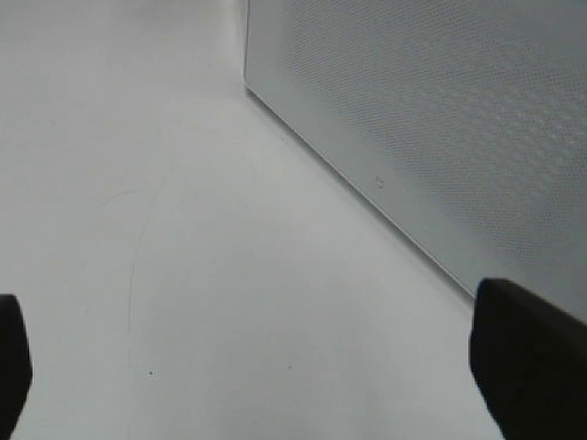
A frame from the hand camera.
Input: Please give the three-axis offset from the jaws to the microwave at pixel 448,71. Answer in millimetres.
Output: 117mm right, 22mm up, 234mm forward.
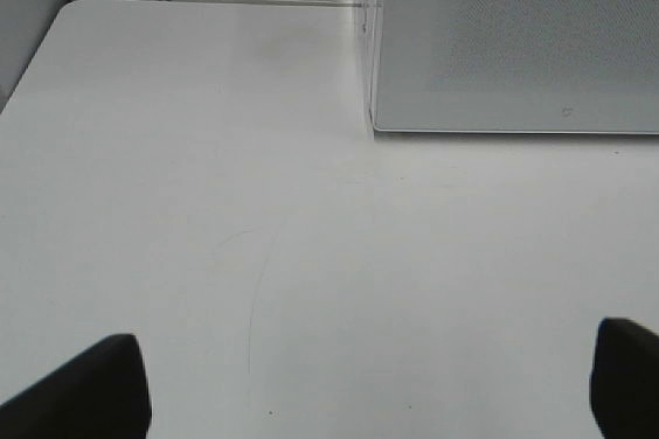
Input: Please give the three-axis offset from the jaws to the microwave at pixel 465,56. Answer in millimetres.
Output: 83mm right, 42mm up, 396mm forward.
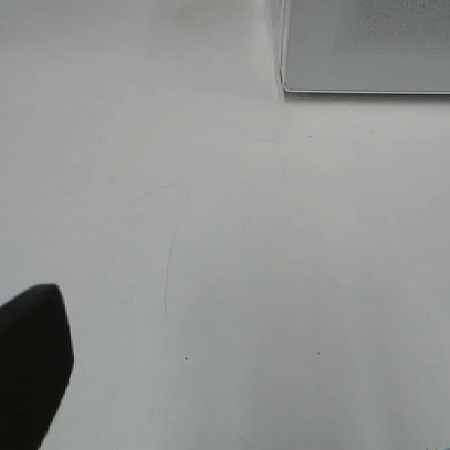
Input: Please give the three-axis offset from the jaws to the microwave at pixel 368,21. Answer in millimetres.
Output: 82mm right, 41mm up, 401mm forward.
